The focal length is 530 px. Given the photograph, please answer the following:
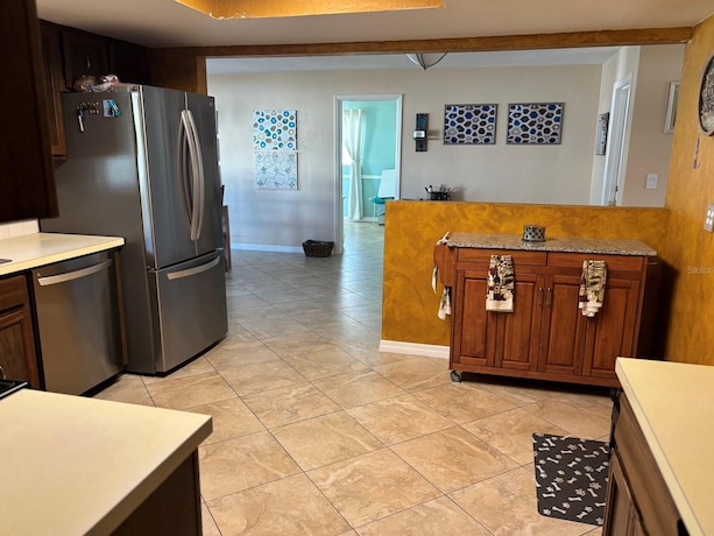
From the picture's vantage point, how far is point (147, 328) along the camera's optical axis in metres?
3.27

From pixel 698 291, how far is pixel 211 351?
3045 millimetres

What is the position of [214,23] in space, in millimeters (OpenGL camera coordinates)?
(-824, 1415, -3088)

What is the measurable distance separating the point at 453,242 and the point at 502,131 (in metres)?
3.73

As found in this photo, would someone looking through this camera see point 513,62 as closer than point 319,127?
Yes

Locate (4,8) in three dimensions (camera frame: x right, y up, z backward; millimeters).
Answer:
(-448, 329, -677)

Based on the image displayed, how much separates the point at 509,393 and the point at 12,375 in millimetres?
2652

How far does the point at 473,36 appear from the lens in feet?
10.9

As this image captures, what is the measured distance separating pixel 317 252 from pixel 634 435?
594 centimetres

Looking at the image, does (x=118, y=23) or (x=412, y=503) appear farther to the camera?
(x=118, y=23)

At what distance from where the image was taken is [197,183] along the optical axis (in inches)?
135

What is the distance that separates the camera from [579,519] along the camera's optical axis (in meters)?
2.12

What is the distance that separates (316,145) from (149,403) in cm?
471

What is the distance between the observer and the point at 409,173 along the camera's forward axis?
22.0ft

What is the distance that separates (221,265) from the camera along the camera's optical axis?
3906 millimetres

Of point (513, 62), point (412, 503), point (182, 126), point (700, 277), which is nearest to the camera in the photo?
point (412, 503)

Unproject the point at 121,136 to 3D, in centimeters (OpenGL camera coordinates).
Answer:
(-134, 75, -303)

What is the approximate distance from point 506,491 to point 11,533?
199cm

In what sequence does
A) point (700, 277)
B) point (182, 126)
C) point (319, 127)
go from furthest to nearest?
point (319, 127) > point (182, 126) > point (700, 277)

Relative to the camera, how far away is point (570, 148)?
6210 millimetres

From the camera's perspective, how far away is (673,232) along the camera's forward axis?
3123mm

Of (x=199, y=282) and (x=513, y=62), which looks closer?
(x=199, y=282)

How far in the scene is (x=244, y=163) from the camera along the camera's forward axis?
7.41 metres
